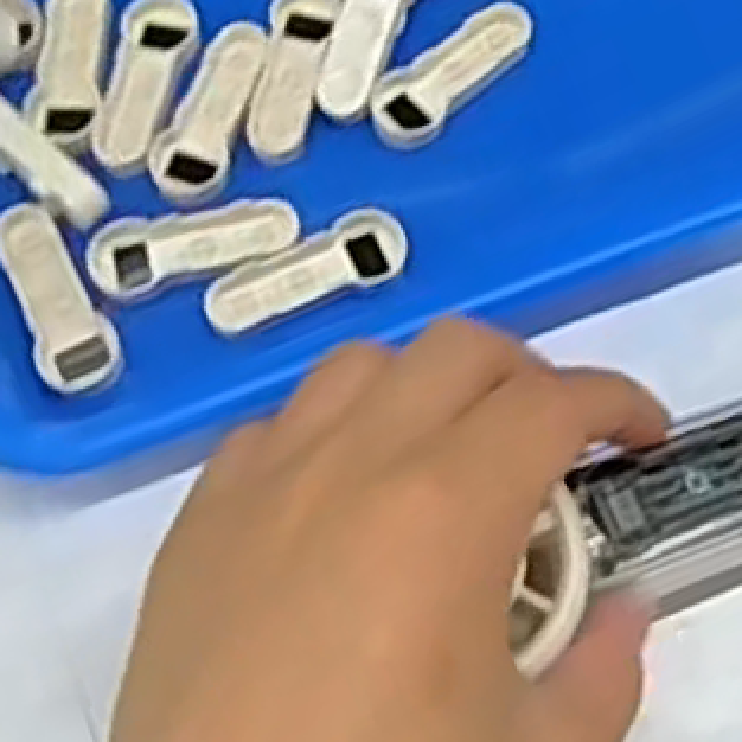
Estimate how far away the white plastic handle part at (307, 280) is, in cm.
36.4
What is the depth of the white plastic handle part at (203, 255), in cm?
36.4
